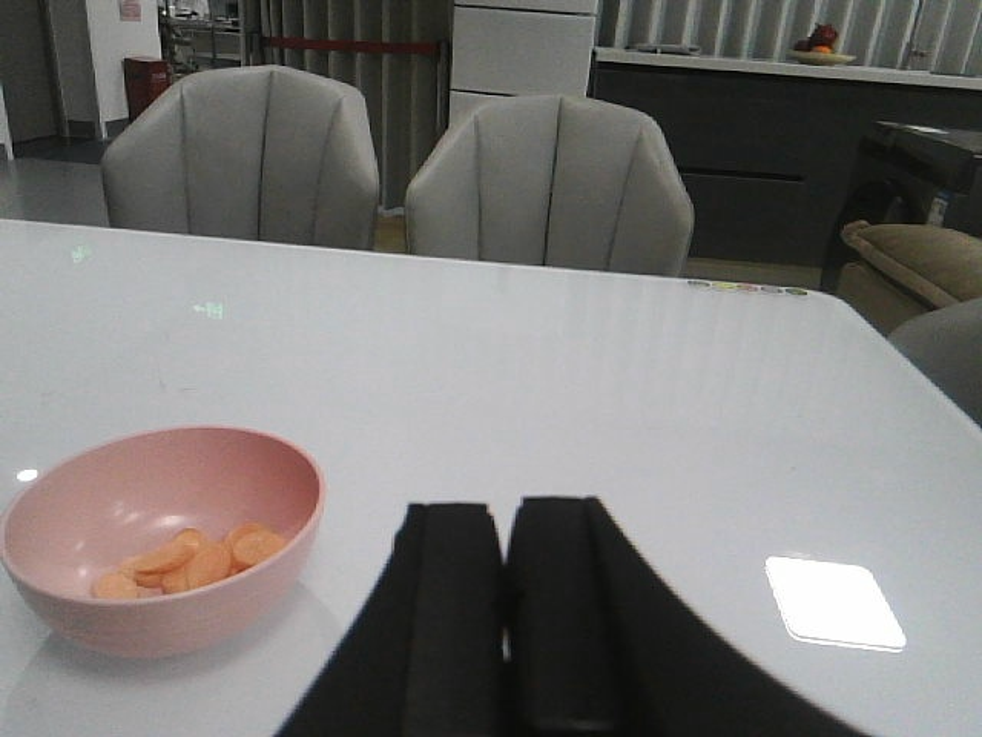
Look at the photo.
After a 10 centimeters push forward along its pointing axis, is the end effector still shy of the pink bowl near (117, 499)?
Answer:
yes
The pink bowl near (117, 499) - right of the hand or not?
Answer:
no
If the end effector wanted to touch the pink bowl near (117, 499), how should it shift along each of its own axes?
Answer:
left by 18.6 centimeters / down by 12.9 centimeters / forward by 22.6 centimeters
